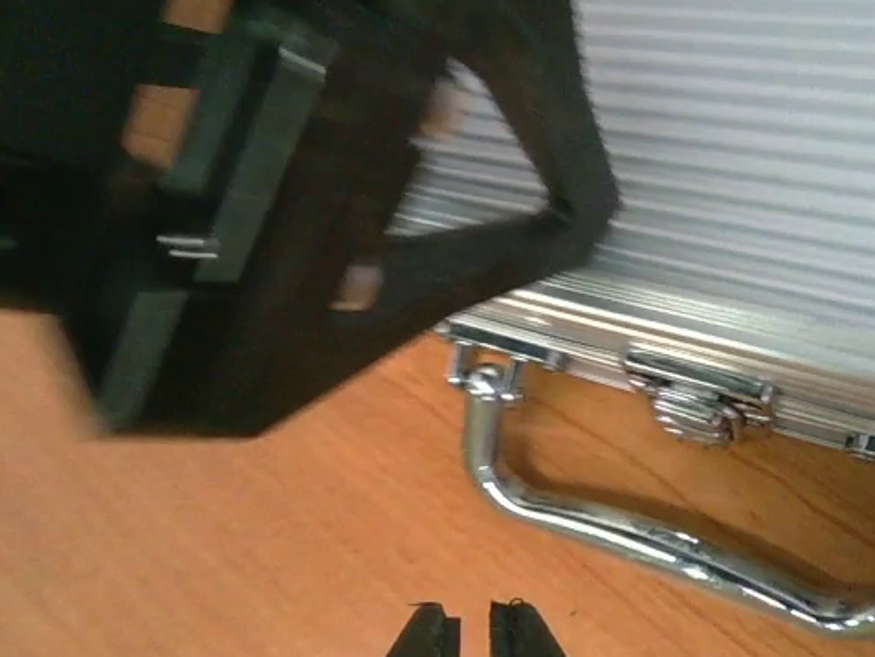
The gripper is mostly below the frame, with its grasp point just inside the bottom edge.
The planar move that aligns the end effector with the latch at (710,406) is 4.4 cm to the right and 1.0 cm up.
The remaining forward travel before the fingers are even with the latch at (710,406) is 5.0 cm.
